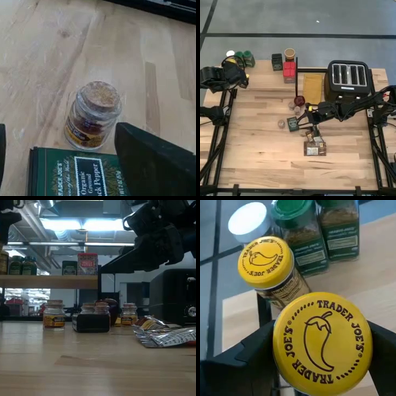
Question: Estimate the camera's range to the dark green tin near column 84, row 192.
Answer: 7.1 inches

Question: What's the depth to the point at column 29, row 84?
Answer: 11.1 inches

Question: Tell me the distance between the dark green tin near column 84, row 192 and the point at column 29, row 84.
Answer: 5.7 inches

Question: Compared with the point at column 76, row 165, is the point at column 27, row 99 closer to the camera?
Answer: Nope

